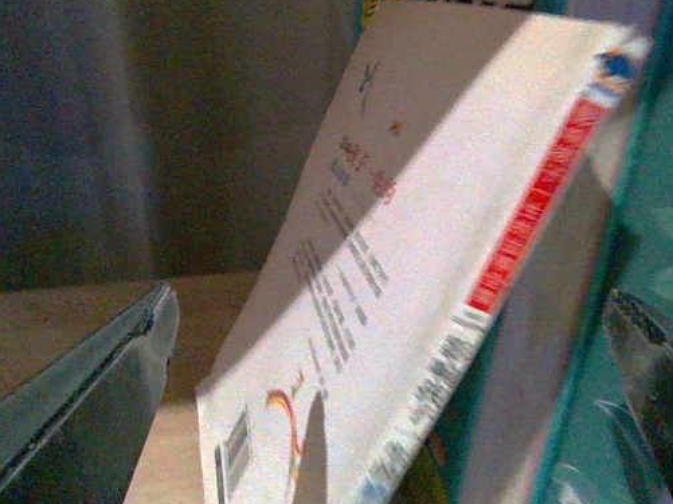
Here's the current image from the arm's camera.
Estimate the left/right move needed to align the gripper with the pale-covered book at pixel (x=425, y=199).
Around 12 millimetres right.
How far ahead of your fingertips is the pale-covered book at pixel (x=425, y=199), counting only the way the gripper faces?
I'd say 36 millimetres.
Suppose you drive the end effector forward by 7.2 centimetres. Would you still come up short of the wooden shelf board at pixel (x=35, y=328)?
Yes.
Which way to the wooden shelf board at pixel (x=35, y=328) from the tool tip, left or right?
Left, judging by the image.
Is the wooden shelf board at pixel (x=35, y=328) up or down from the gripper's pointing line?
It's down.
